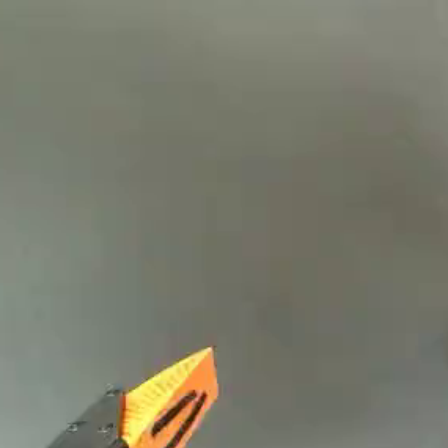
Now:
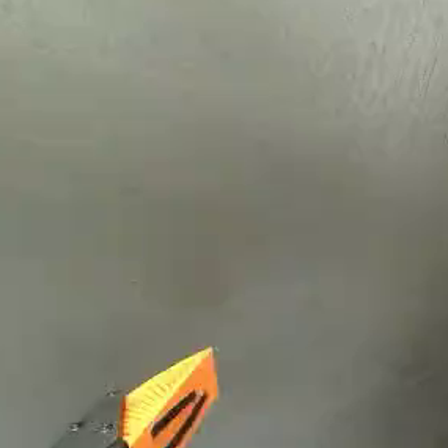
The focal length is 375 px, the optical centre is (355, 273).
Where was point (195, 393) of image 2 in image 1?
on the gripper
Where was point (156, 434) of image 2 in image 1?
on the gripper
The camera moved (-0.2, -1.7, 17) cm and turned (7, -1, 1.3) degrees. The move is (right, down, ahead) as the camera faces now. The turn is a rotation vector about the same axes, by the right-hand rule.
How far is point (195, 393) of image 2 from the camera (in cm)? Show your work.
Match in image 1: it moves with the camera, so can't triangulate
Depth: about 16.4 cm
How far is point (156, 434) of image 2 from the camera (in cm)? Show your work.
Match in image 1: it moves with the camera, so can't triangulate
Depth: about 13.2 cm
